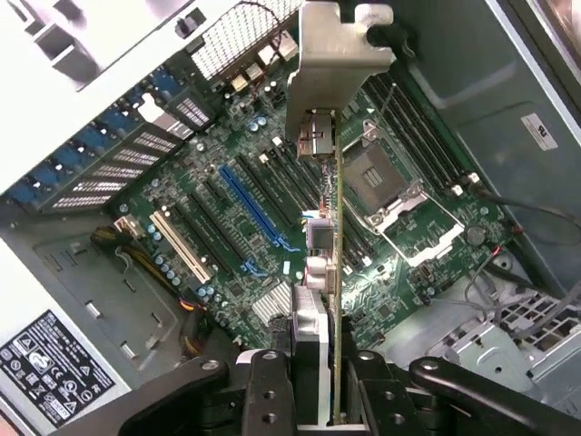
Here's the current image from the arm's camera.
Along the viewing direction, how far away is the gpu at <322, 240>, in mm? 138
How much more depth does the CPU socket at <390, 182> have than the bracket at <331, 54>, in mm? 276
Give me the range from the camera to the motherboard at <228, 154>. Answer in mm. 363
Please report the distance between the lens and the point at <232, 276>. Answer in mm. 373
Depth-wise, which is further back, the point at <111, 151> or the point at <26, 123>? point at <26, 123>
